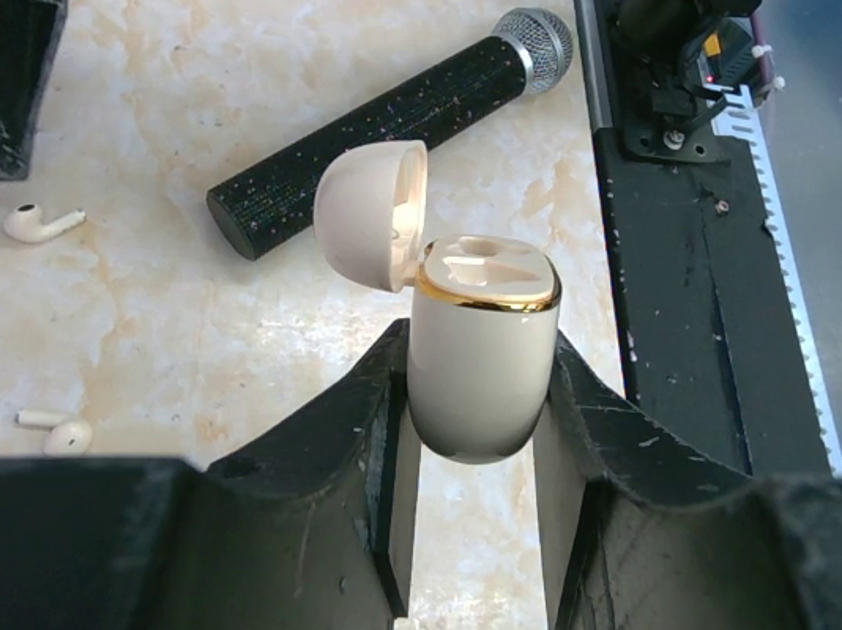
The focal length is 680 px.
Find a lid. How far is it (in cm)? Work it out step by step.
Pixel: (372, 183)
Edges: (365, 286), (373, 144)
Size in the image = √((373 - 365)² + (286 - 144)²) = 142 px
Actual size ≈ 2.6 cm
Depth = focal length · actual size / size in the image = 680 · 2.6 / 142 = 12.5 cm
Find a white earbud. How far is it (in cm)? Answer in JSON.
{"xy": [24, 227], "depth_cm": 30.5}
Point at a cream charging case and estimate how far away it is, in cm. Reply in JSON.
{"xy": [484, 279], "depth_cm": 10.0}
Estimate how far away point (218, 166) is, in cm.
34.9
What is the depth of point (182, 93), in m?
0.36
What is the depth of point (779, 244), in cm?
44.0
